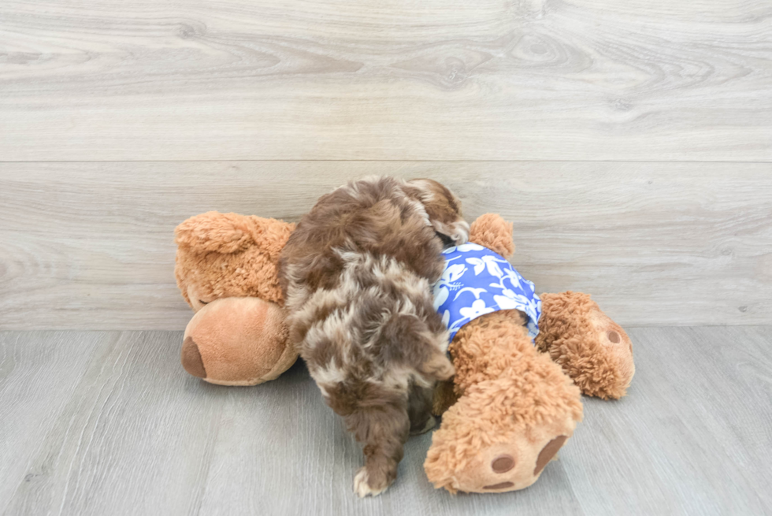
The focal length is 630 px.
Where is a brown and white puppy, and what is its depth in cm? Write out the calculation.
Position in the image: (373, 309)
Opposite edges: (373, 494), (376, 177)
Span in the image = √((376 - 373)² + (494 - 177)²) = 317 px
True span ≈ 27.2 cm
Distance = focal length × true span / span in the image = 630 × 27.2 / 317 = 54.1 cm
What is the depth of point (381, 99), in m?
0.657
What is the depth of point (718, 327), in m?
0.774
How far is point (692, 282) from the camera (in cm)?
75.0
